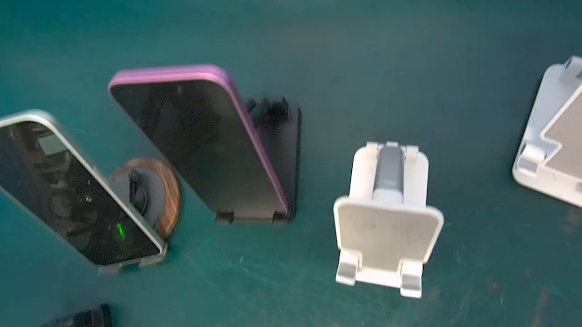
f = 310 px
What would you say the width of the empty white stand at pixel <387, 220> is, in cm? 6.6
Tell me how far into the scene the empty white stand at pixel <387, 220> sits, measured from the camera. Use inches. 7.5
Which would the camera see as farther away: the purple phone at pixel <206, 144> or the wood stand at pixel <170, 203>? wood stand
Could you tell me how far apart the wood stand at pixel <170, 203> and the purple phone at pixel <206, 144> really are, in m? 0.140
